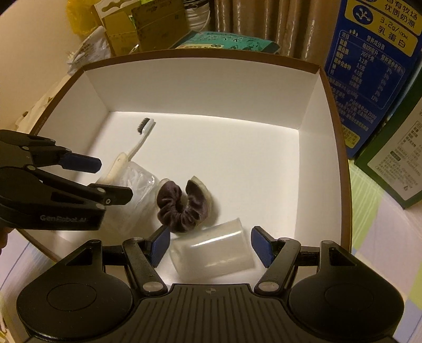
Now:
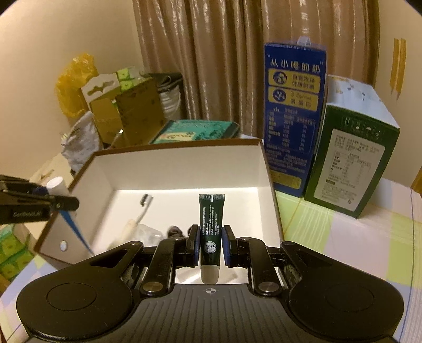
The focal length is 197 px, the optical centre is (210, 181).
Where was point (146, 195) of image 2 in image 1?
[147, 120]
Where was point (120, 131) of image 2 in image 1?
[136, 46]
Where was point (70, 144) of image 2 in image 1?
[78, 62]
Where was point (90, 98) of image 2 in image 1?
[104, 13]
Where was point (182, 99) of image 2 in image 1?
[212, 18]
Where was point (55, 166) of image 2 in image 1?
hidden
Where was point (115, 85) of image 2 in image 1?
[134, 1]
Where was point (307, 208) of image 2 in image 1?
[356, 176]
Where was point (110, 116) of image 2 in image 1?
[125, 30]
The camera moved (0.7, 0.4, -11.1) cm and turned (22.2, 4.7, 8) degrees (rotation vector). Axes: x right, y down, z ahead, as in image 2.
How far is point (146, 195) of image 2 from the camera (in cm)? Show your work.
In image 1: (147, 120)
Lens distortion: too large to triangulate
Depth by eye: about 39.8 cm
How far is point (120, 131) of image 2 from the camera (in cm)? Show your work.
In image 1: (136, 46)
Lens distortion: too large to triangulate
Depth by eye: about 100.9 cm
